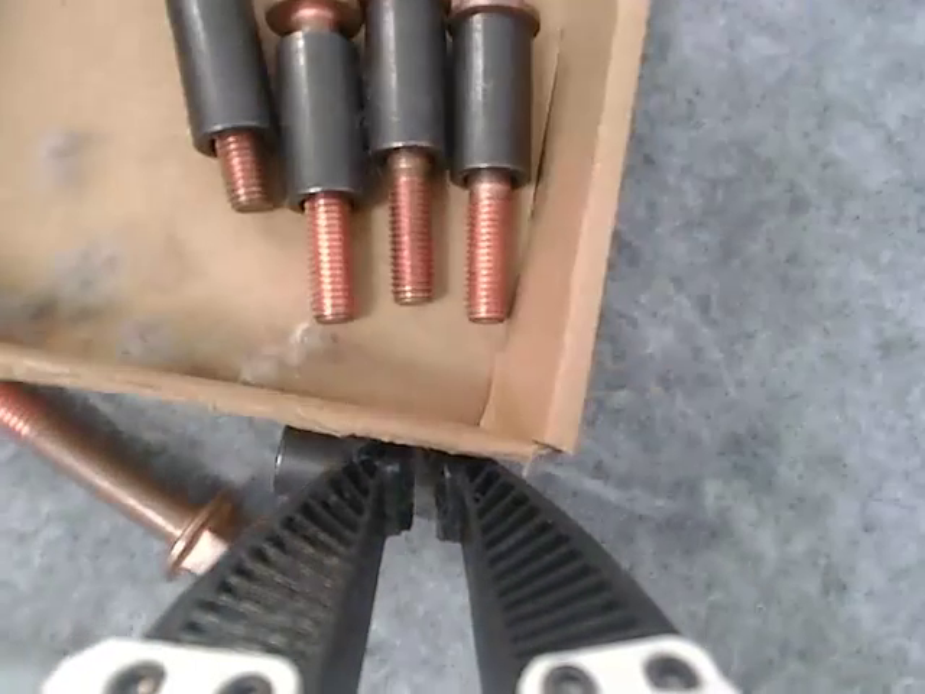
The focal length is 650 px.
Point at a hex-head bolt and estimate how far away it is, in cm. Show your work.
Position in the image: (493, 32)
Edges: (453, 161), (531, 161)
Span in the image = 531 − 453 = 78 px
True span ≈ 1.7 cm
Distance from the camera = focal length × true span ÷ span in the image = 650 × 1.7 ÷ 78 = 14.2 cm
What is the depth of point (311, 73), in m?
0.140
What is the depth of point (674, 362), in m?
0.160
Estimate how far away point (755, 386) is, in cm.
16.2
